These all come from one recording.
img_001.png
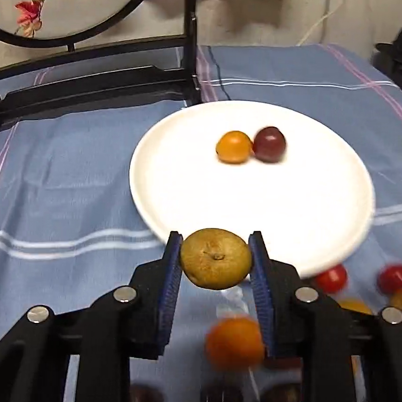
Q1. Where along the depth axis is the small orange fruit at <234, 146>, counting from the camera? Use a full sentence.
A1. The picture puts the small orange fruit at <234, 146> at a depth of 31.4 cm.

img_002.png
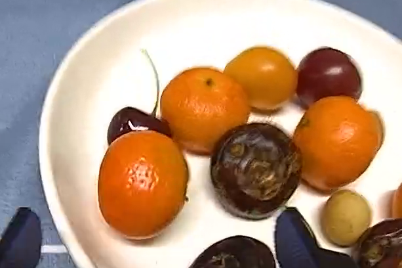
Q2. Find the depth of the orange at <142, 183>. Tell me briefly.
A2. The orange at <142, 183> sits 14.5 cm from the camera.

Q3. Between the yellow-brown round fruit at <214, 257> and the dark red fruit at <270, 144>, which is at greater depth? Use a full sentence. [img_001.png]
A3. Depth comparison of the yellow-brown round fruit at <214, 257> and the dark red fruit at <270, 144>: the farther is the dark red fruit.

